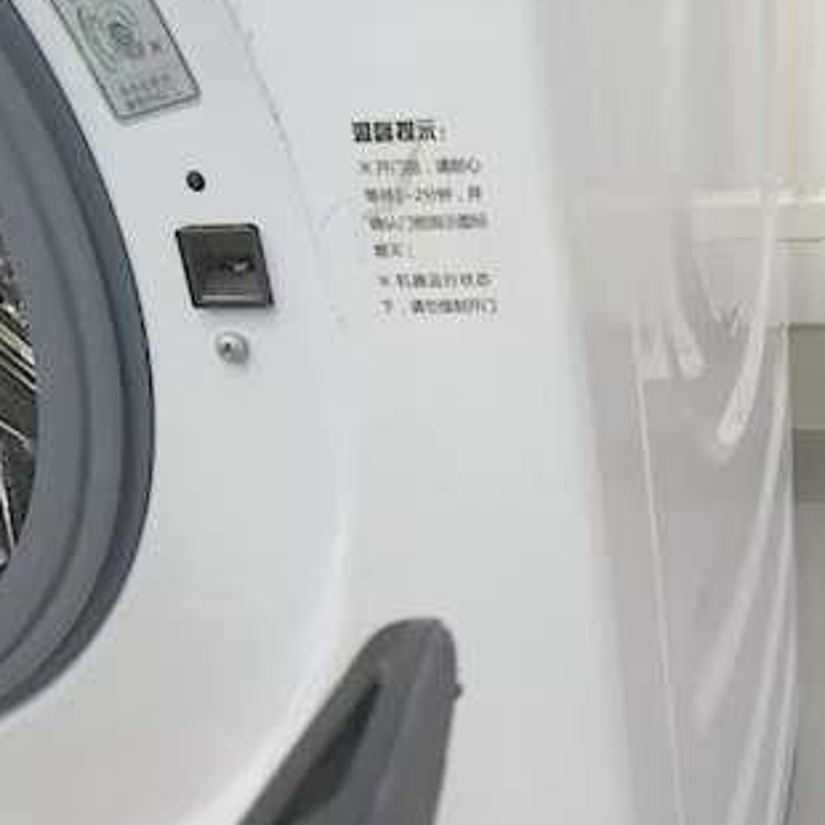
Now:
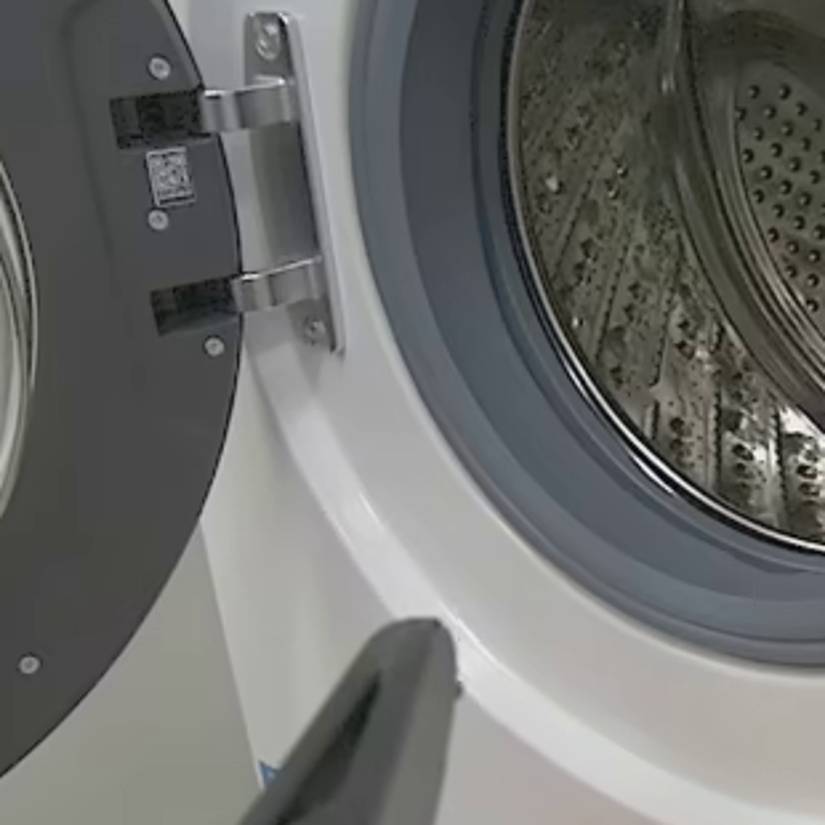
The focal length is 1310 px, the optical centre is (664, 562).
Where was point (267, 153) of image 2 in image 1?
out of view
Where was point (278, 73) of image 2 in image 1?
out of view
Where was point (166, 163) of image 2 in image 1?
out of view
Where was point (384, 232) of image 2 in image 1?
out of view
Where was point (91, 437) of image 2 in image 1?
out of view
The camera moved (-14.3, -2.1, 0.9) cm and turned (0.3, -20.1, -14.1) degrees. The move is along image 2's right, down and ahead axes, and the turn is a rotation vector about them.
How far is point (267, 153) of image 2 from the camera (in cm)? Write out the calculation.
In image 1: out of view, so can't triangulate
Depth by eye ≈ 53.2 cm
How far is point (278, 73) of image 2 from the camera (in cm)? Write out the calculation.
In image 1: out of view, so can't triangulate
Depth by eye ≈ 52.9 cm
